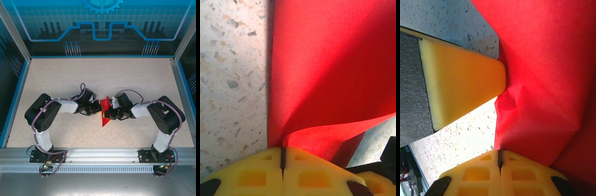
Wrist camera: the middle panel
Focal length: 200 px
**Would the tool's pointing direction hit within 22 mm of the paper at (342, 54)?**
No

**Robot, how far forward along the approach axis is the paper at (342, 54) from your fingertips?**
0.017 m from the fingertips.

